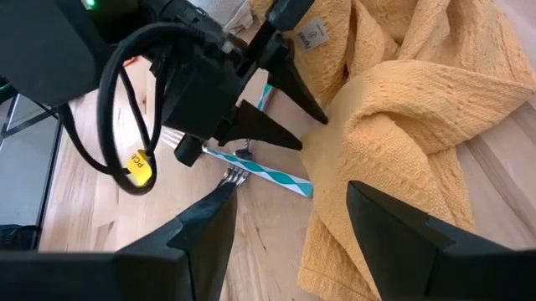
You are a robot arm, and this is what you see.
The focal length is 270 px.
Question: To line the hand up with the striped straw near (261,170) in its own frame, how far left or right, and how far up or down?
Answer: 1.7 cm to the left and 6.5 cm down

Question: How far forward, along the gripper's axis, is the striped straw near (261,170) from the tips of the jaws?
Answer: About 16.5 cm

